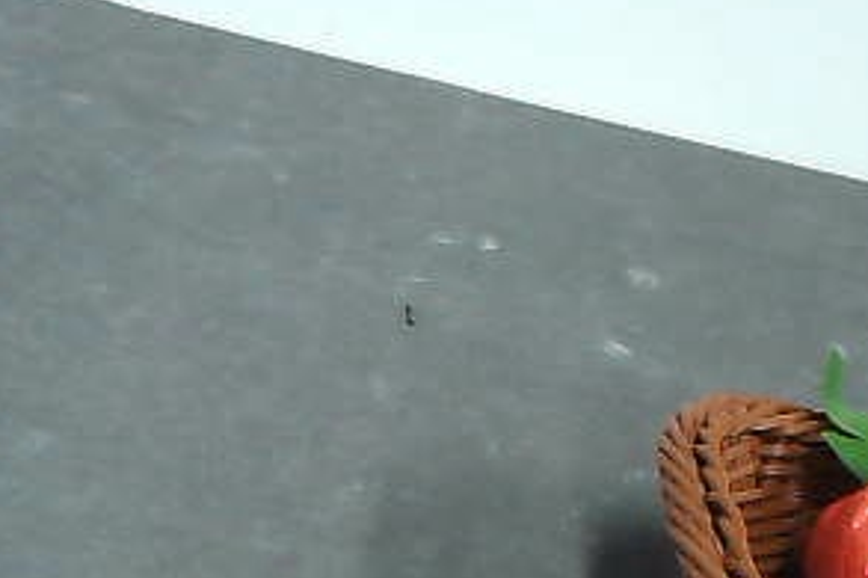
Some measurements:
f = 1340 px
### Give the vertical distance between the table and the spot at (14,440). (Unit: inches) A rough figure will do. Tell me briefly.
It's 0 inches up.

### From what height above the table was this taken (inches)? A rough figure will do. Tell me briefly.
It's 8 inches up.

